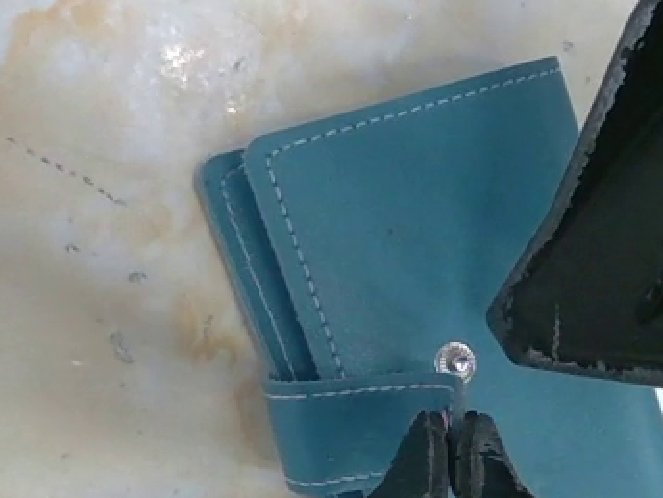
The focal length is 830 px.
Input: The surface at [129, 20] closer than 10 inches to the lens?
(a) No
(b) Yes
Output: (b) Yes
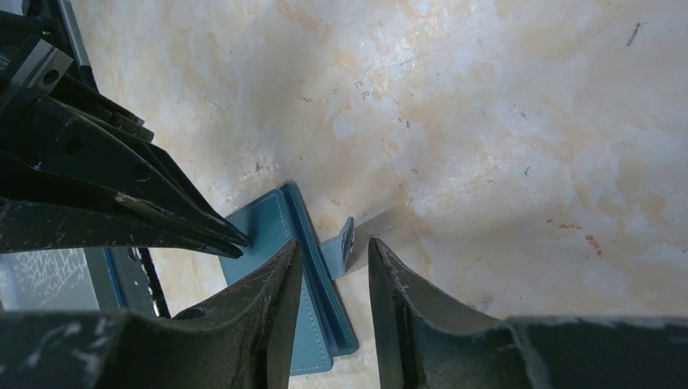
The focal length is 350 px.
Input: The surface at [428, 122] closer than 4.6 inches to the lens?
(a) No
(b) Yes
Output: (a) No
